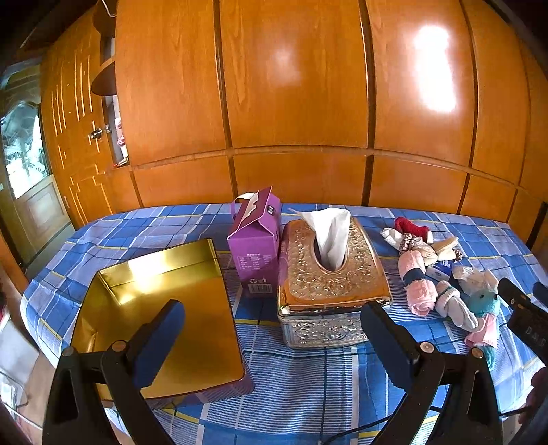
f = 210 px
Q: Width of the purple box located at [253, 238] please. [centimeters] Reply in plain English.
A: The width across the purple box located at [253, 238] works out to 6.3 centimeters.
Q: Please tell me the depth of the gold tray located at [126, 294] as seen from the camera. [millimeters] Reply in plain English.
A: Relative to the camera, the gold tray located at [126, 294] sits at a depth of 337 millimeters.
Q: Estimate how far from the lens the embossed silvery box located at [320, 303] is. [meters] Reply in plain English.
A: The estimated depth of the embossed silvery box located at [320, 303] from the camera is 0.188 meters.
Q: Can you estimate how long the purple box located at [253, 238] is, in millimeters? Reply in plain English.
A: The maximum extent of the purple box located at [253, 238] is roughly 146 millimeters.
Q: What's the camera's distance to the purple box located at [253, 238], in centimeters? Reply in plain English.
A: From the viewpoint of this photo, the purple box located at [253, 238] is 25.2 centimeters away.
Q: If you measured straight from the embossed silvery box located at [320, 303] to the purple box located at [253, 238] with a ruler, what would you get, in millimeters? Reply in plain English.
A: The 3D distance between the embossed silvery box located at [320, 303] and the purple box located at [253, 238] comes to 111 millimeters.
